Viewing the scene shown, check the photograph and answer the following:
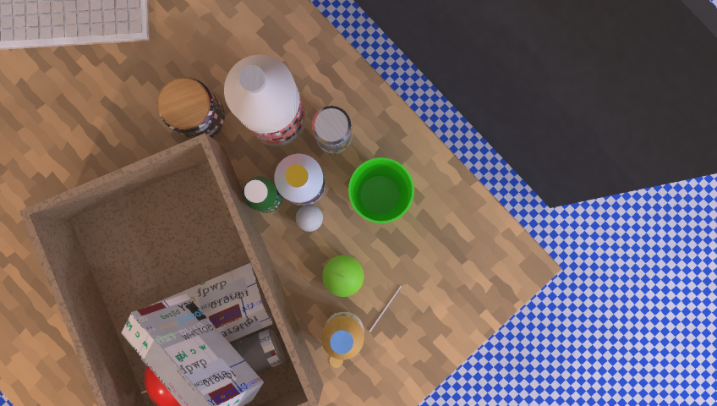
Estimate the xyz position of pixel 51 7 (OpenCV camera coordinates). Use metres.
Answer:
(-0.455, -0.291, 1.341)

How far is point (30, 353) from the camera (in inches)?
52.35

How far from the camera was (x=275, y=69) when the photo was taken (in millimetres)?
1087

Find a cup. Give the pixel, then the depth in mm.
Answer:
[380,190], 1336 mm

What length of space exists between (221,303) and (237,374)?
0.132m

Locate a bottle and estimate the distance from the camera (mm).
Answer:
[265,100], 1073 mm

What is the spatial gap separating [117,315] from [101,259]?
3.37 inches

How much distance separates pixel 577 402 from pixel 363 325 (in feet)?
3.185

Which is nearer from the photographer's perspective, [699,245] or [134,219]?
[134,219]

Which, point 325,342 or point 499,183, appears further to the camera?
point 499,183

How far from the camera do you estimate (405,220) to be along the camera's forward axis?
4.389 feet

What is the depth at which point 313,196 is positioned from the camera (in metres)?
1.240

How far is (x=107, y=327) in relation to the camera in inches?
51.00

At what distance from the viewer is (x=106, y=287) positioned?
1331 mm

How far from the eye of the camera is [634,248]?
6.975 feet

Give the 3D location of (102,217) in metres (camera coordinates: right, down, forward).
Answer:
(-0.378, 0.022, 1.336)

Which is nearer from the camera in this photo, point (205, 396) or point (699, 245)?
point (205, 396)

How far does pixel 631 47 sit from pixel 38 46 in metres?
0.849

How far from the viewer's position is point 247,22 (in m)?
1.353
